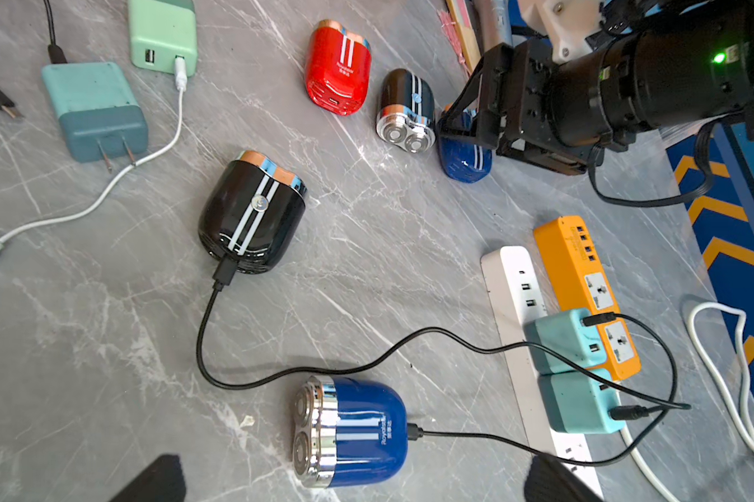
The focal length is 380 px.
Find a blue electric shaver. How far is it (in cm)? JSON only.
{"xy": [350, 431], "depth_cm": 21.2}
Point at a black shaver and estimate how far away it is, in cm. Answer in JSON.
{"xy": [252, 217], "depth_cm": 22.7}
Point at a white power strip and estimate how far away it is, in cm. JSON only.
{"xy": [507, 280], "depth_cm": 33.2}
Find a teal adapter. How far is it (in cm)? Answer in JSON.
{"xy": [580, 403], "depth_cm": 27.6}
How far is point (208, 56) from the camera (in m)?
0.287
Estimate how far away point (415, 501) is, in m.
0.253
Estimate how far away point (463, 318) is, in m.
0.325
